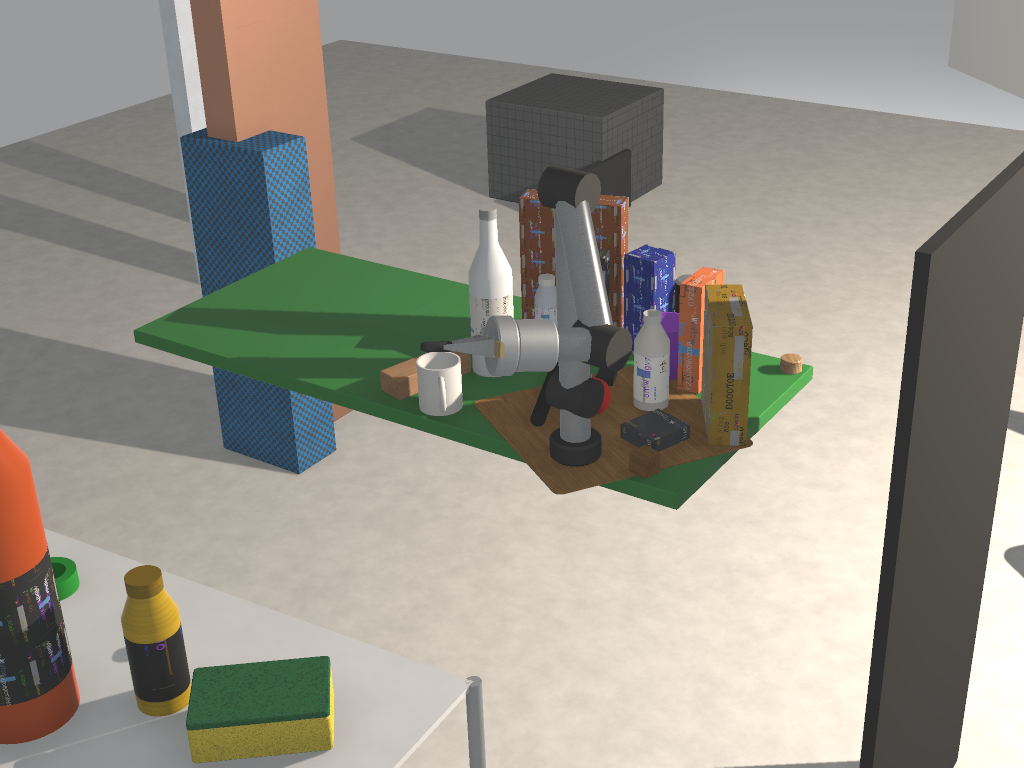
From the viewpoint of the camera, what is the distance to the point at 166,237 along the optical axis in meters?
5.288

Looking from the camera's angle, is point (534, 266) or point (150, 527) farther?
point (150, 527)

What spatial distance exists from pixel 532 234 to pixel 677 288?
283 millimetres

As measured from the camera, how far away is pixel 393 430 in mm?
3853

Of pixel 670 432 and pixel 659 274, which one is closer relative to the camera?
pixel 670 432

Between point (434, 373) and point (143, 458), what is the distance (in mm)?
1723

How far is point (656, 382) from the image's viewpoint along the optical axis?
2.284 metres

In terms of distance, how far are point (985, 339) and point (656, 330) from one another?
0.514 metres

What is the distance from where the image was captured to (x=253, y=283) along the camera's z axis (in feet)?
9.404

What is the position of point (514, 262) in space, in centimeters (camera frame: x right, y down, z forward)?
(0.9, -43.5, 495.2)

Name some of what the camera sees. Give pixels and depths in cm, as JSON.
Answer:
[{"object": "box", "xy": [655, 430], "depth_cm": 219.5}]

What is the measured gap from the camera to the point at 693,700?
2.794m

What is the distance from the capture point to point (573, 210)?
194.7 centimetres

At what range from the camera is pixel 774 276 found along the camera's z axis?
476.5 centimetres

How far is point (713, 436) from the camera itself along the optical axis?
2.188 m

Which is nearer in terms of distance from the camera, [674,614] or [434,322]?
[434,322]

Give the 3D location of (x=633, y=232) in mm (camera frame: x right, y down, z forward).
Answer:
(456, -569, 5187)

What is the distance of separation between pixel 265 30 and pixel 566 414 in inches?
64.56
